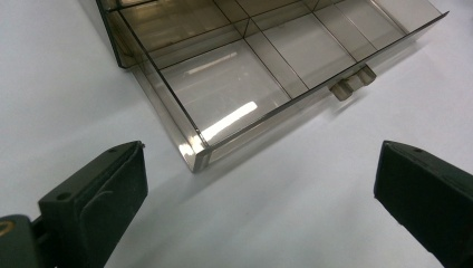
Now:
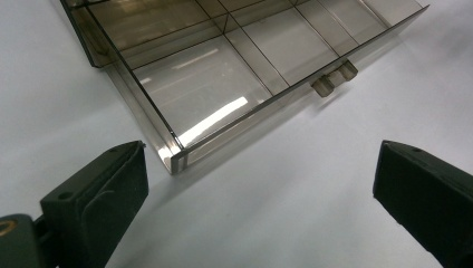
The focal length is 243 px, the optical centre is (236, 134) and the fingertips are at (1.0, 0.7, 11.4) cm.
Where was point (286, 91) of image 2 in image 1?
[304, 94]
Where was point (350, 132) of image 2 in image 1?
[368, 136]
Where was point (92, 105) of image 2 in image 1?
[118, 104]
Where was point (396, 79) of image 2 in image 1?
[415, 85]
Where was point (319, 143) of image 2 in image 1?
[337, 146]
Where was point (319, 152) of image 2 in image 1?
[336, 155]
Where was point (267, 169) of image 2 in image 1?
[284, 169]
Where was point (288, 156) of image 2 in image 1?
[305, 158]
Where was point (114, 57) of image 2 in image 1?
[141, 58]
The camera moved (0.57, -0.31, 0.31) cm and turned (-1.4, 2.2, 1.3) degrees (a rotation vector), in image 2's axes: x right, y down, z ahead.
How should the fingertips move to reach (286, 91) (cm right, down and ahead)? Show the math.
Match in image 1: (304, 94)
Lens distortion: small
Without the rotation = (304, 94) rotated by (1.4, -2.2, -1.3) degrees = (293, 87)
Shift in x = 293 − 286 = 7 px, too small to triangulate
Depth ≈ 12.1 cm
Right of the camera = (x − centre x) × depth ÷ focal length = (286 − 236) × 12.1 ÷ 243 = 2.5 cm
Down from the camera = (y − centre y) × depth ÷ focal length = (91 − 134) × 12.1 ÷ 243 = -2.1 cm
From the fingertips = (right, down, depth) − fingertips = (2.5, -2.1, 12.1) − (1.0, 0.7, 11.4) = (1.5, -2.8, 0.7) cm
Between the fingers? no
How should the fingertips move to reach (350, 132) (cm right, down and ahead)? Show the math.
Match in image 1: (368, 136)
Lens distortion: small
Without the rotation = (368, 136) rotated by (1.4, -2.2, -1.3) degrees = (356, 127)
Shift in x = 356 − 350 = 6 px, too small to triangulate
Depth ≈ 16.2 cm
Right of the camera = (x − centre x) × depth ÷ focal length = (350 − 236) × 16.2 ÷ 243 = 7.6 cm
Down from the camera = (y − centre y) × depth ÷ focal length = (132 − 134) × 16.2 ÷ 243 = -0.1 cm
From the fingertips = (right, down, depth) − fingertips = (7.6, -0.1, 16.2) − (1.0, 0.7, 11.4) = (6.6, -0.8, 4.8) cm
Between the fingers? no
